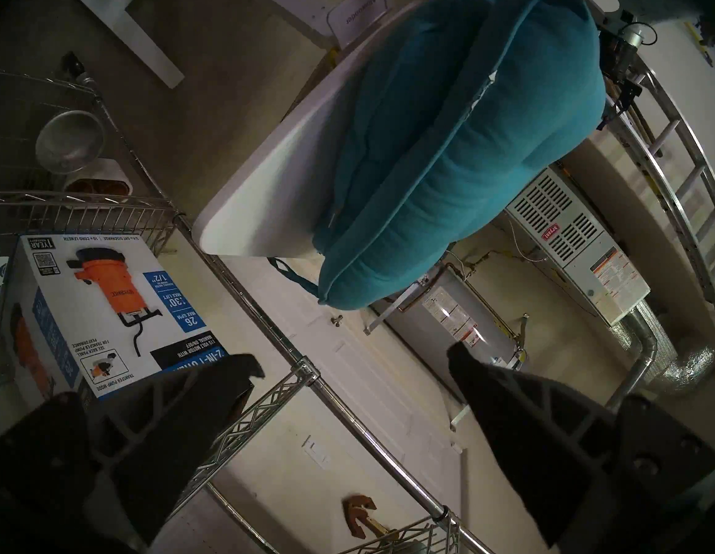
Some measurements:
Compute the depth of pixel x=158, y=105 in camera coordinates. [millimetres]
852
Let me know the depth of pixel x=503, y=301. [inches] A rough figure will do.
95
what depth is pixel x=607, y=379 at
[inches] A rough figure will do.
89
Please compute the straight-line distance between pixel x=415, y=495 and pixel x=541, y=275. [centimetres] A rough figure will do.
235
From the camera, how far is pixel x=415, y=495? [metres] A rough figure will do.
0.45
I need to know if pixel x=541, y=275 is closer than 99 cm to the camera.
no
